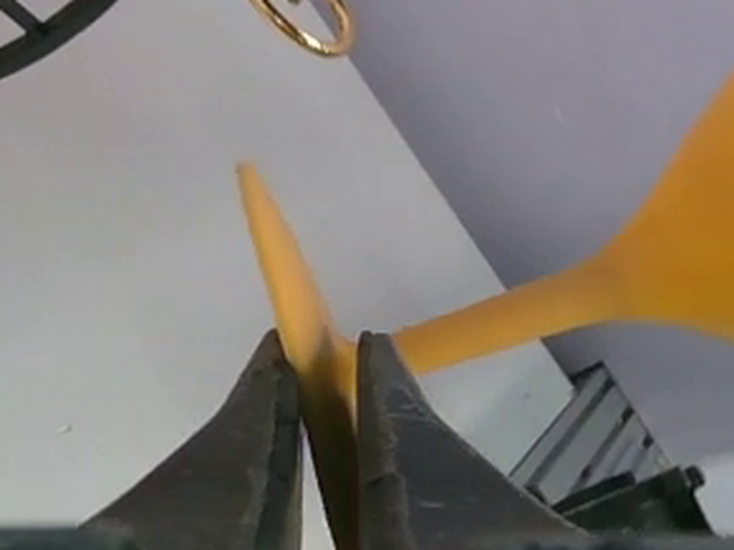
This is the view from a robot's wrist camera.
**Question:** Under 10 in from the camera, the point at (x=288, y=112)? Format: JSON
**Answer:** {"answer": false}

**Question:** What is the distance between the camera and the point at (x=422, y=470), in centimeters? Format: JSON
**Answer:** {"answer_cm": 9.3}

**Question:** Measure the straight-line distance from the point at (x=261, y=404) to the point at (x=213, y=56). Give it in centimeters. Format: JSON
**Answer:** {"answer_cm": 62.0}

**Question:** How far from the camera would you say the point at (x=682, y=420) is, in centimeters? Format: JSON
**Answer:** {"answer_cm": 85.7}

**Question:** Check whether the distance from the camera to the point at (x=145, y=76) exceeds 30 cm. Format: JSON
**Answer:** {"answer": true}

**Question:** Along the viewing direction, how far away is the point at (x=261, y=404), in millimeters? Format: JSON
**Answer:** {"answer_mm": 112}

